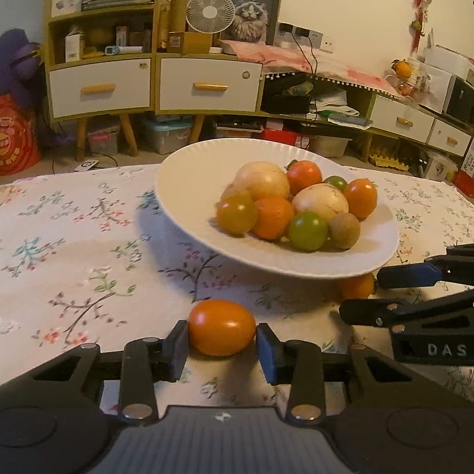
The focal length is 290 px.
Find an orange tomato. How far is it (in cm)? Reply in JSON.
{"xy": [221, 328], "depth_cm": 14.1}
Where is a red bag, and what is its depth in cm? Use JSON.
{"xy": [8, 125], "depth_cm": 76.6}
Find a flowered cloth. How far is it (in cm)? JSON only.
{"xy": [68, 260], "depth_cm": 19.2}
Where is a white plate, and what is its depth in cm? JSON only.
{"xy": [193, 177], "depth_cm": 24.5}
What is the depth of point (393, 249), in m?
0.183
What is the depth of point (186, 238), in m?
0.224
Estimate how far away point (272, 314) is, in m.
0.186
